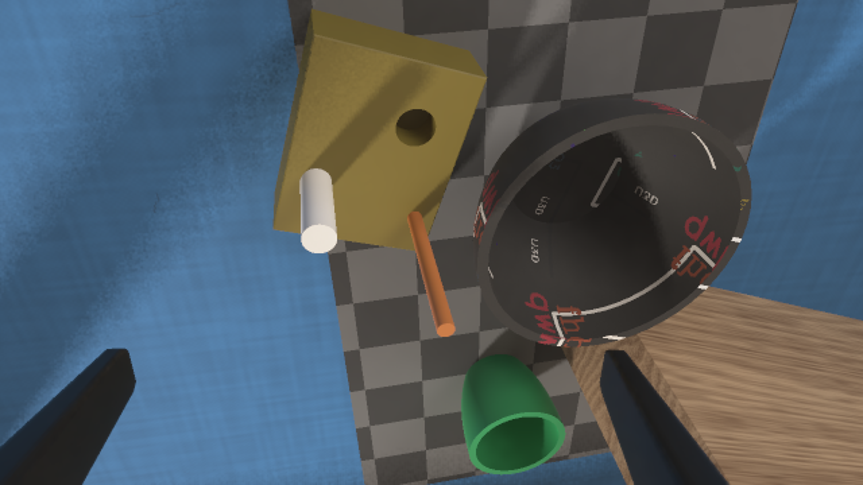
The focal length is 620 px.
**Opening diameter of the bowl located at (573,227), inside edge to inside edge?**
Roughly 10 cm

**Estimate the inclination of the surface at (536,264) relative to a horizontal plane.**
Roughly 60°

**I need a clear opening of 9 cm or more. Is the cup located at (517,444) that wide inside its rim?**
No

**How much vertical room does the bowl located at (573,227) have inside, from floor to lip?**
Roughly 5 cm

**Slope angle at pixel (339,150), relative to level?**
Roughly 0°

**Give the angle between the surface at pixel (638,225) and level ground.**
Roughly 59°

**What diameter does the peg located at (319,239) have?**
Roughly 1 cm

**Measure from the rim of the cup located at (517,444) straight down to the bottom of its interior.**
Roughly 4 cm

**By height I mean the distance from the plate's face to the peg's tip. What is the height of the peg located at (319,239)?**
Roughly 4 cm

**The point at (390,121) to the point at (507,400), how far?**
Roughly 16 cm

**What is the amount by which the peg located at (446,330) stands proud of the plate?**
Roughly 6 cm

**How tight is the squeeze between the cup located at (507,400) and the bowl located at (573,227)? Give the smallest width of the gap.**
Roughly 6 cm

